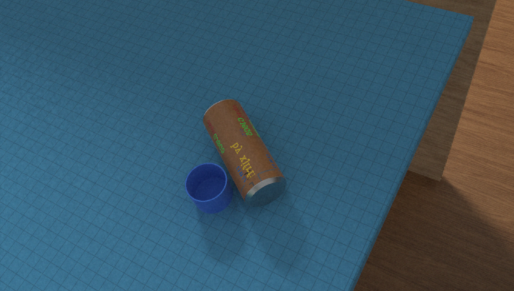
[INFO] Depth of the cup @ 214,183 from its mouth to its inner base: 34 mm
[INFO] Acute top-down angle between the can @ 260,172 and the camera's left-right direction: 64°
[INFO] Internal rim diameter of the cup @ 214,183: 47 mm
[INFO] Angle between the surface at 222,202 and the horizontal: 88°
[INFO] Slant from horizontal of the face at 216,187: 0°
